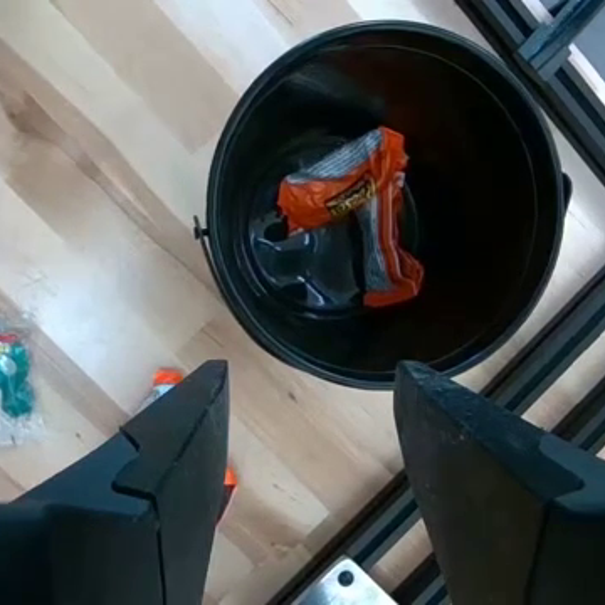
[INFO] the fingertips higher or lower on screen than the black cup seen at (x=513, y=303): lower
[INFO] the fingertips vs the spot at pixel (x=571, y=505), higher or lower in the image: higher
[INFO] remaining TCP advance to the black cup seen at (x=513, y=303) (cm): 12
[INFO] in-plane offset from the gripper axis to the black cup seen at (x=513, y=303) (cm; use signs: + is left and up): -9, -3
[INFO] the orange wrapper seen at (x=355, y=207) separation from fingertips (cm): 21
